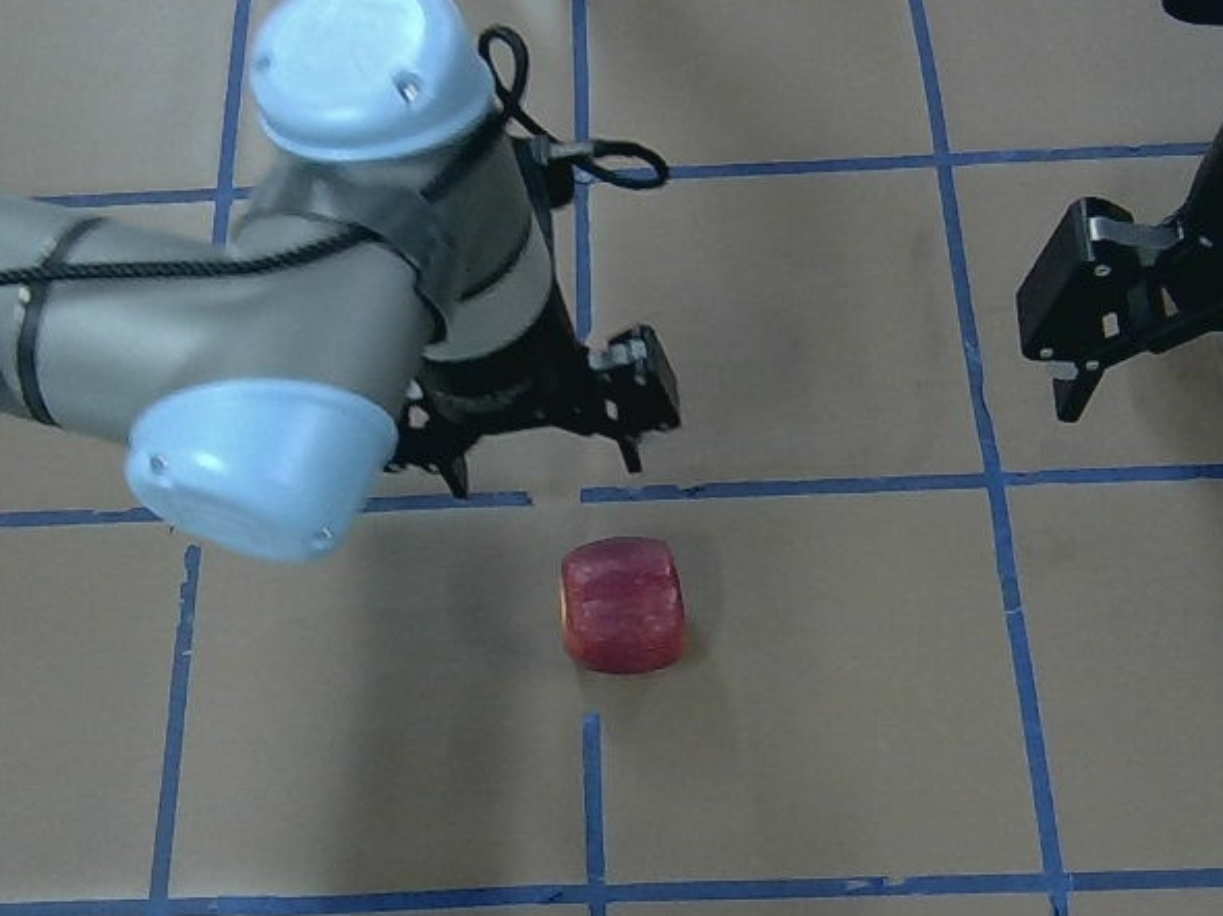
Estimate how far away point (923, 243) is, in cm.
94.4
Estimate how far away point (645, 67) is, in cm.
101.8
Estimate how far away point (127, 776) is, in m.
0.828
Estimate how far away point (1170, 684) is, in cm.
81.6
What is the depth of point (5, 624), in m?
0.870
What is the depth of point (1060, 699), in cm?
81.6
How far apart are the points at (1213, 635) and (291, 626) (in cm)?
53.4
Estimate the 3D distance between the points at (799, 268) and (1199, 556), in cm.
30.1
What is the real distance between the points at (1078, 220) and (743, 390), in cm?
42.6
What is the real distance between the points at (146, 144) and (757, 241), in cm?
43.4
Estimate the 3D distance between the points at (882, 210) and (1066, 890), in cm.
44.3
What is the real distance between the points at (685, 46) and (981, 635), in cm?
47.3
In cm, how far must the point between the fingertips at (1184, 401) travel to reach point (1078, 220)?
11.8
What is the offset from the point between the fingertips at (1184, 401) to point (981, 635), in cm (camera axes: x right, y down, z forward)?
0.0, 11.3, 26.8
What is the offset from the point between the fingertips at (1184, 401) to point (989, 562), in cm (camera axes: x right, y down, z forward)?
1.1, 7.2, 28.9
